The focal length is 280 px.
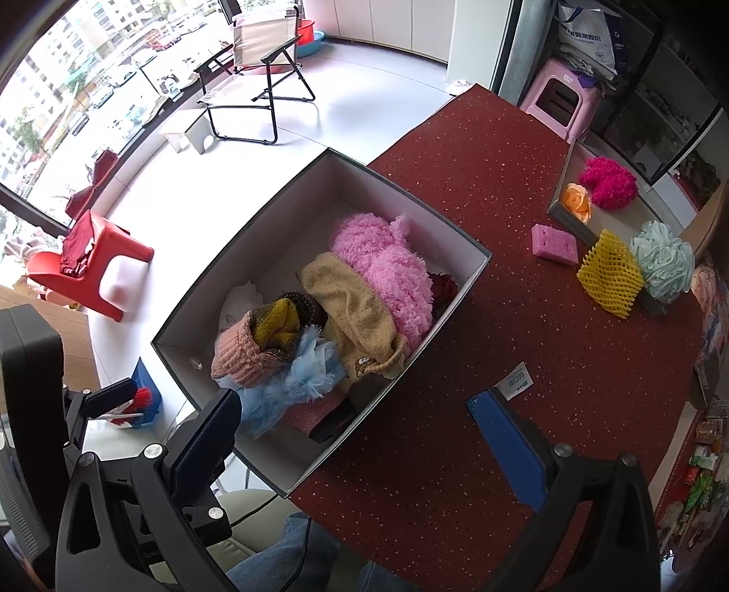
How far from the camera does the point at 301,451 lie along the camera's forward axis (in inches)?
11.10

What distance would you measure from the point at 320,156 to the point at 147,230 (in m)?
1.29

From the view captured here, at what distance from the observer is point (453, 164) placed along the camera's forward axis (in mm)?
352

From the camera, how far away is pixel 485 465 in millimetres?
264

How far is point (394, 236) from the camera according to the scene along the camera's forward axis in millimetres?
272

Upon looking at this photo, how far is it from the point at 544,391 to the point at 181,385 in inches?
15.51

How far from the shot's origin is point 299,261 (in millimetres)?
333

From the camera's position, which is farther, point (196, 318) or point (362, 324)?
point (196, 318)

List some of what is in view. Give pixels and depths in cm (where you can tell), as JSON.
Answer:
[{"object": "peach knit hat", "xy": [237, 351], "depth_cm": 20.0}, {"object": "grey box", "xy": [255, 273], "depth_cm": 31.4}, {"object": "pink sponge", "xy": [554, 244], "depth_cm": 29.3}, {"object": "yellow mesh sleeve", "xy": [611, 273]}, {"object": "red stool", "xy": [91, 269]}, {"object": "tray", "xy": [570, 219], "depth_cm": 29.5}]

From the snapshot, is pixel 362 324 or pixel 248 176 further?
pixel 248 176

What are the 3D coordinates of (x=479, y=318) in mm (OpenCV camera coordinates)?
(140, 9, 303)

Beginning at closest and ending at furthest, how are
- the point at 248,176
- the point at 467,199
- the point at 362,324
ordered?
the point at 362,324 < the point at 467,199 < the point at 248,176

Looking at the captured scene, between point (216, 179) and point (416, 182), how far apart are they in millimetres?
1106

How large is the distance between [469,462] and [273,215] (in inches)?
13.60

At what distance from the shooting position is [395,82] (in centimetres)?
111.8

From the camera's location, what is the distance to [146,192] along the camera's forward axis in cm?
111.8

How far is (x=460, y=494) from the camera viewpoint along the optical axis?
25.9 centimetres

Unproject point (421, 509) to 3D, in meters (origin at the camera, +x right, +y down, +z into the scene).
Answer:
(0.073, 0.230, 0.259)
